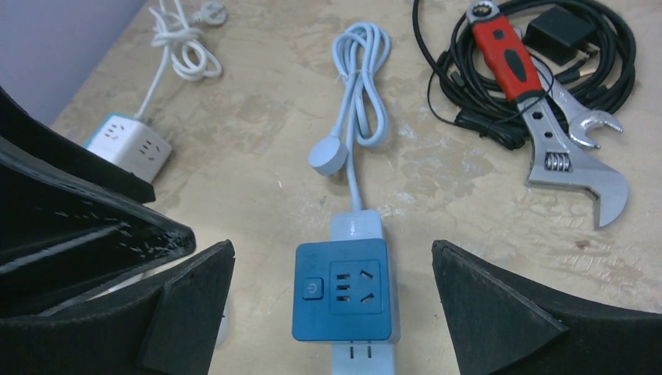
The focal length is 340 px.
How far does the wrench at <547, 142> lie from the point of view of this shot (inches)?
11.2 in
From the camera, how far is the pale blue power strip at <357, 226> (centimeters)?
28.0 cm
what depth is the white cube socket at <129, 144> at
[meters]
0.363 m
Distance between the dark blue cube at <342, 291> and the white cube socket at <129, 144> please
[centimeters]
30.1 cm
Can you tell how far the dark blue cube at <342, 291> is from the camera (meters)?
0.201 m
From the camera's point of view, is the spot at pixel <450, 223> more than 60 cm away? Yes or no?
No
